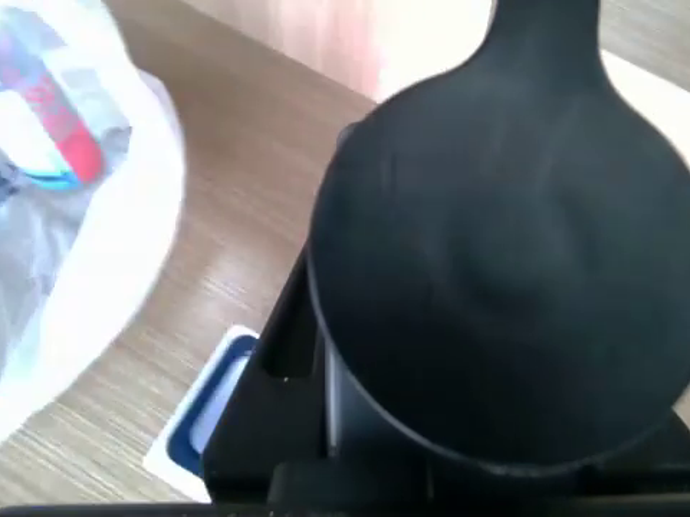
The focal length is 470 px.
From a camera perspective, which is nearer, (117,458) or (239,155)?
(117,458)

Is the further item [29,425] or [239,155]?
[239,155]

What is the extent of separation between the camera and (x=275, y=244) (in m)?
0.42

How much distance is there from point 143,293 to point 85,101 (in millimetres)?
149

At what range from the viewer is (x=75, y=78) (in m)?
0.34

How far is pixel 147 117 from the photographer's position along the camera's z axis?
1.163ft

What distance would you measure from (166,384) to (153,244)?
109 millimetres

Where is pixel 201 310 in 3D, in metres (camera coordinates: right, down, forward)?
(-0.115, 0.042, 0.385)

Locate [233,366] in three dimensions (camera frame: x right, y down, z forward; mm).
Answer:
(-81, 79, 345)

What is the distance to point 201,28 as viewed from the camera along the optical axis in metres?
0.52

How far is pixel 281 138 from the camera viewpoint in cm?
46.9

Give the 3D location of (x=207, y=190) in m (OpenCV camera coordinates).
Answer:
(-0.126, -0.063, 0.437)

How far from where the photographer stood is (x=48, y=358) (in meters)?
0.33

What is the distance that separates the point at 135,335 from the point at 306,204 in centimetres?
18.0

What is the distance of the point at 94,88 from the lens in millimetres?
348

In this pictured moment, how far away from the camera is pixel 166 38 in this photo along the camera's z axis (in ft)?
1.67

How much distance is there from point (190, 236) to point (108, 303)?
9.3cm

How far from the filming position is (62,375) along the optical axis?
33.8cm

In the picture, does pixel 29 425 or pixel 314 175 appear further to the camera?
pixel 314 175

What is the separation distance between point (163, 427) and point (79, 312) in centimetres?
10.0

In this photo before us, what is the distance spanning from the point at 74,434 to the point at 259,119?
316 mm
